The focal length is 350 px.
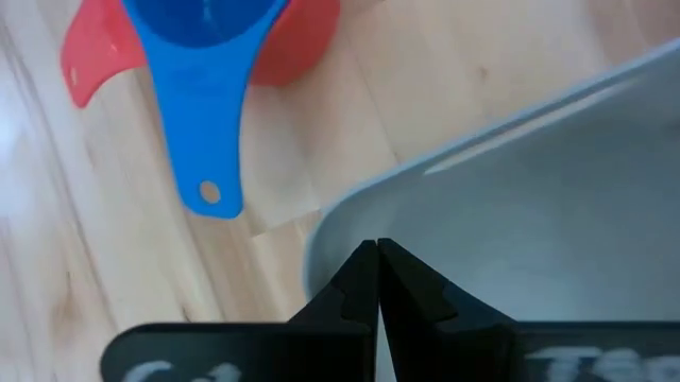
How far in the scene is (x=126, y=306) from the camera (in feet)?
0.69

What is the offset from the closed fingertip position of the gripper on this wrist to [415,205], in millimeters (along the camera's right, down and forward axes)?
(24, -14, 52)

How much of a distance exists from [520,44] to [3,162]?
0.32 meters

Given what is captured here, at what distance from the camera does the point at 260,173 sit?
182 millimetres

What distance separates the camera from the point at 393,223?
165 millimetres

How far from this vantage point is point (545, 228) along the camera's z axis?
0.15 m

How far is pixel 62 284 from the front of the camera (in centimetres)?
22.3

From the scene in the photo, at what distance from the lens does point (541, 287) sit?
148 millimetres

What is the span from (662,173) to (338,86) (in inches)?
5.53

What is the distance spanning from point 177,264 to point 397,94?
15.4cm

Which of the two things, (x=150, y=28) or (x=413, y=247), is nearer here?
(x=150, y=28)

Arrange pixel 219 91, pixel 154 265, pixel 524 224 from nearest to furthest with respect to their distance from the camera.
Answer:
pixel 219 91 < pixel 524 224 < pixel 154 265

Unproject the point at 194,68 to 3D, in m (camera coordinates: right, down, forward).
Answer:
(-0.055, -0.047, 0.126)

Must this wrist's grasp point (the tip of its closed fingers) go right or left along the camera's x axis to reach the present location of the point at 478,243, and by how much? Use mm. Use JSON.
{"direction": "right", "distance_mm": 51}

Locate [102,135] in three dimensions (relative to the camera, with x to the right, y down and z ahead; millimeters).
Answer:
(-149, -37, 210)

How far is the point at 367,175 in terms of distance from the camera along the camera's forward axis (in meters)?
0.17

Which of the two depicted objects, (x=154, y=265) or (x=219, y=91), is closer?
(x=219, y=91)

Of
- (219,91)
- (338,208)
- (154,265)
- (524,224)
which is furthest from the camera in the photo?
(154,265)

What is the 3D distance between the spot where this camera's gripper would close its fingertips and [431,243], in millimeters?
60

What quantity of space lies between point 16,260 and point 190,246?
0.14 meters

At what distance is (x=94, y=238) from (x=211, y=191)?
0.423ft

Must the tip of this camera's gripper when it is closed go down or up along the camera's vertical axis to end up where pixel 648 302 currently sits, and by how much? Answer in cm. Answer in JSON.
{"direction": "down", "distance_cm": 2.5}

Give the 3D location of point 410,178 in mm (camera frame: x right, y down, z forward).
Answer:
(31, -8, 161)

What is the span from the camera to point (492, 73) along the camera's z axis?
15.1cm

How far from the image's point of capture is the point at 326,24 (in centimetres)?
15.7

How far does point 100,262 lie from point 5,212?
0.288ft

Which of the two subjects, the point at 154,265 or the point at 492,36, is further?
the point at 154,265
